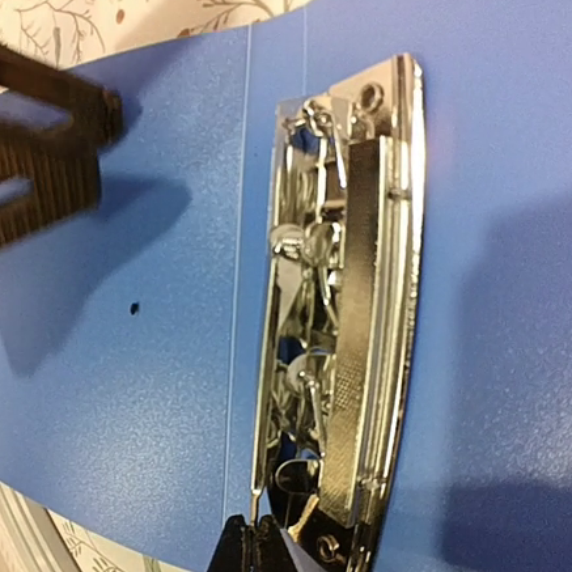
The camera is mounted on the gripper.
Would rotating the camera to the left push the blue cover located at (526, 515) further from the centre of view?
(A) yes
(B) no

A

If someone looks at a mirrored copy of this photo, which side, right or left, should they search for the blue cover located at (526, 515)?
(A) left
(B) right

A

